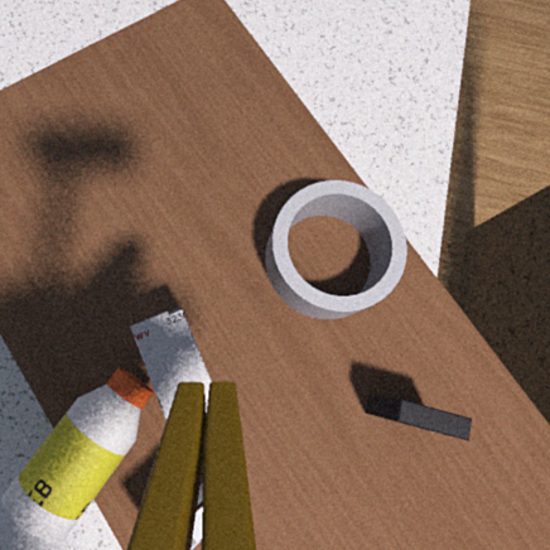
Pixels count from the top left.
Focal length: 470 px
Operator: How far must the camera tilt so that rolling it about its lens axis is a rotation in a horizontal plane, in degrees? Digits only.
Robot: 14
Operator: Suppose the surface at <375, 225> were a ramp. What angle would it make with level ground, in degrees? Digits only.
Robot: 90
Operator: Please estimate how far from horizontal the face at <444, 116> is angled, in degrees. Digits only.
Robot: 0
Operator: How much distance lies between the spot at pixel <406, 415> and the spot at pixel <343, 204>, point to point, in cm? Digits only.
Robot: 15.8
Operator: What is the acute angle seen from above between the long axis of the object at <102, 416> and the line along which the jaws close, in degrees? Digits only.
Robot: 54
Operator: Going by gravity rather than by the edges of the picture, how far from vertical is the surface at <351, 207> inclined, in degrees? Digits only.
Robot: 0
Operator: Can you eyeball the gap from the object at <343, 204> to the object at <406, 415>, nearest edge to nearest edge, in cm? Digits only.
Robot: 6.1
